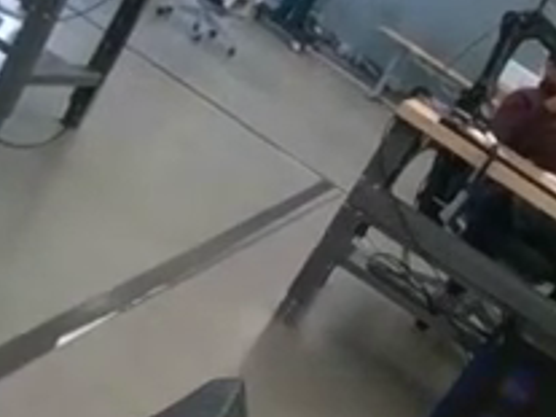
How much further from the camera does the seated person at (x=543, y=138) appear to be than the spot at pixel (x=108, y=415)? 2.5 feet.
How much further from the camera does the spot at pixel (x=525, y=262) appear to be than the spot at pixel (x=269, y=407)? 1.5 feet.
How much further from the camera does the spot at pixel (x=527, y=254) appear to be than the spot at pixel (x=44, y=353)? 2.3 feet.
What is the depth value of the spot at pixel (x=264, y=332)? 9.0 feet.
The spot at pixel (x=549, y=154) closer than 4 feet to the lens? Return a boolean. False
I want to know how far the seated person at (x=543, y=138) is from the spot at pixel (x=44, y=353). 5.5 feet.
